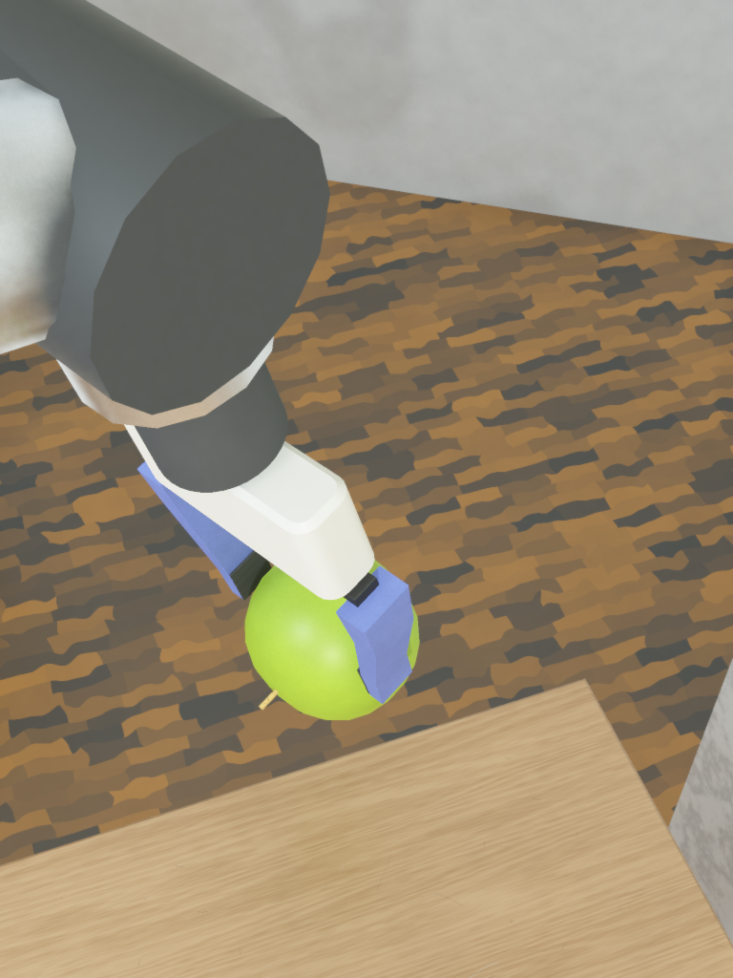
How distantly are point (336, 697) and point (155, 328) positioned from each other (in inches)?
10.42

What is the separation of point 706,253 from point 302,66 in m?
0.717

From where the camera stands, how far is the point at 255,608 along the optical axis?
0.654 meters

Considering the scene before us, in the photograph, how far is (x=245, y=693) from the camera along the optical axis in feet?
6.071

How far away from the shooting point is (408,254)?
2393 millimetres

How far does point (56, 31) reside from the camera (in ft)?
1.381

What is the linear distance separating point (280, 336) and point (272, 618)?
1.649 meters

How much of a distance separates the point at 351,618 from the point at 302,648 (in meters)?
0.080

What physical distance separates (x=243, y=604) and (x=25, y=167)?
1576mm

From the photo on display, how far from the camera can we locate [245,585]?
0.675 metres

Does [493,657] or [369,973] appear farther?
[493,657]

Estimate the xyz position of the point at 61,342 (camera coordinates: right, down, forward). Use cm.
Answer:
(-8.5, -4.1, 41.3)

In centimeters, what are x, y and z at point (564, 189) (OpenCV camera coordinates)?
(32.3, -48.8, 242.1)

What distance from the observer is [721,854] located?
1435 millimetres

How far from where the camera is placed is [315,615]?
2.079 ft

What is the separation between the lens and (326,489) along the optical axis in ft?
1.721

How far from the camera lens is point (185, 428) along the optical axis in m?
0.501

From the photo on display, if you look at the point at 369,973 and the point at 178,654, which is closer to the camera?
the point at 369,973

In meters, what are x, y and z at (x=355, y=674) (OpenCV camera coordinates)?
(-0.005, 0.080, 0.636)

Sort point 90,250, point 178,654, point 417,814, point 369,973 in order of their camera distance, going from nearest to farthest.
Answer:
point 90,250, point 369,973, point 417,814, point 178,654

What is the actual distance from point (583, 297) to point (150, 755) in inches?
40.33

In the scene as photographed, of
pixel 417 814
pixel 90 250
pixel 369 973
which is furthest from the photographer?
pixel 417 814

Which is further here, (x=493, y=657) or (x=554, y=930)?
(x=493, y=657)
